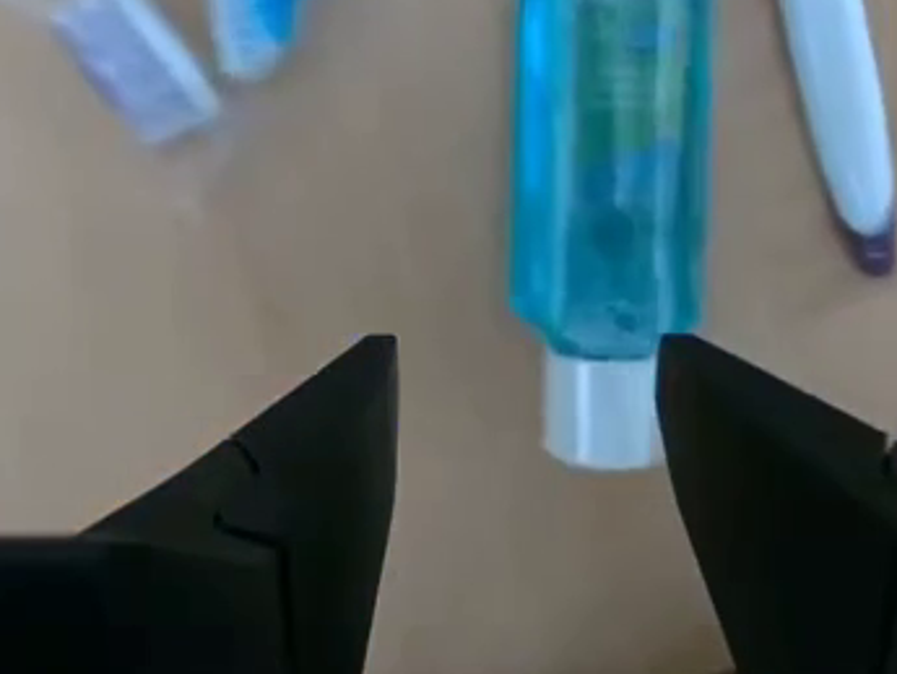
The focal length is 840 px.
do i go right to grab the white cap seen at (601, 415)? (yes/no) yes
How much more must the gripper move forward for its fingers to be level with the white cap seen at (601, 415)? about 3 cm
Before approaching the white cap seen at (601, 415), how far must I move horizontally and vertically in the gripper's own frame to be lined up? right 2 cm, then down 3 cm
